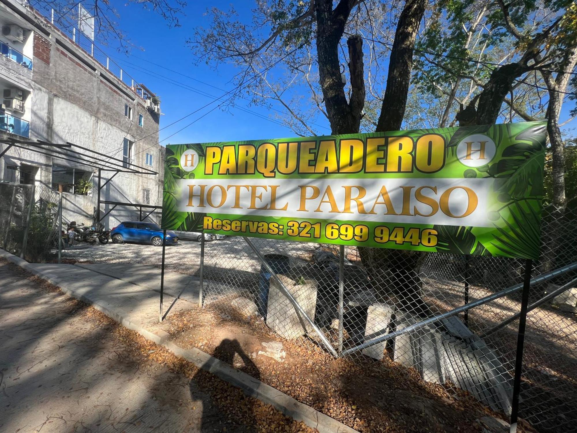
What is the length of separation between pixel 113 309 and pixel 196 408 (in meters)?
2.57

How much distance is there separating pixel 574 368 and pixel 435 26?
28.6 feet

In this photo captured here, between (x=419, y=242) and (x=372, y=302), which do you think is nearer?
(x=419, y=242)

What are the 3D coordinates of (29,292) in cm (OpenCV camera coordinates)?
(-486, 142, 504)

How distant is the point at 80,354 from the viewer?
10.3 ft

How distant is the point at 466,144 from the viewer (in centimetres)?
241

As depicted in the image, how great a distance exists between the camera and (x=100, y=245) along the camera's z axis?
13266 mm

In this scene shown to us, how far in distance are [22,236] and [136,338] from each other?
7083 millimetres

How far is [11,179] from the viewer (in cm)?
1255

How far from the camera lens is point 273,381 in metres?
2.69

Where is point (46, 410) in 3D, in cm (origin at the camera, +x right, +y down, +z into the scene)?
(-208, 166, 230)

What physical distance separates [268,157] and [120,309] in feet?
11.0

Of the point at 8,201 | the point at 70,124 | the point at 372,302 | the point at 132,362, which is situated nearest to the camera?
the point at 132,362

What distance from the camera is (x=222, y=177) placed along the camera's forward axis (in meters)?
3.51

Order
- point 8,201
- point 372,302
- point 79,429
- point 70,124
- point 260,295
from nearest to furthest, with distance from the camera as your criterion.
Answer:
point 79,429 → point 372,302 → point 260,295 → point 8,201 → point 70,124

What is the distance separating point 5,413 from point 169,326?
1.61m

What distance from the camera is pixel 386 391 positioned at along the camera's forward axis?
260 cm

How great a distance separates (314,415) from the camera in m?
2.28

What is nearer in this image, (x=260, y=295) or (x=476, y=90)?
(x=260, y=295)

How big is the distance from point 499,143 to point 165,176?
394 centimetres

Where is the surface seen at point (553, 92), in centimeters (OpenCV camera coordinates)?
(778, -364, 788)

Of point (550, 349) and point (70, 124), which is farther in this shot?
point (70, 124)

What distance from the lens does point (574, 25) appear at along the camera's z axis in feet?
17.4
